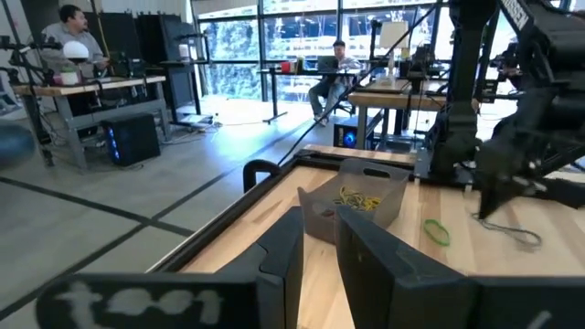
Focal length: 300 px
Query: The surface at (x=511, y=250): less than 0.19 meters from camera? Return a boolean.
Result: false
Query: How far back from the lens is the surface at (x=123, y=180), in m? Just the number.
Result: 2.81
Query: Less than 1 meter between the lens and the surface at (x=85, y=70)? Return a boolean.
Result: false
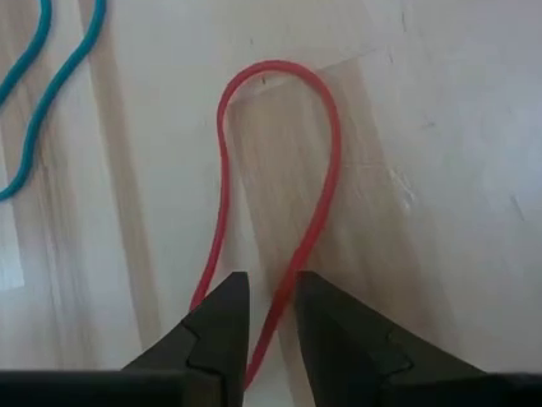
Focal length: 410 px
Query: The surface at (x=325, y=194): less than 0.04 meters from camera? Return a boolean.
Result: false
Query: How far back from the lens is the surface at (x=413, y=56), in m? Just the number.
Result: 0.10
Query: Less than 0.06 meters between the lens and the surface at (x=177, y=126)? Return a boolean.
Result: false
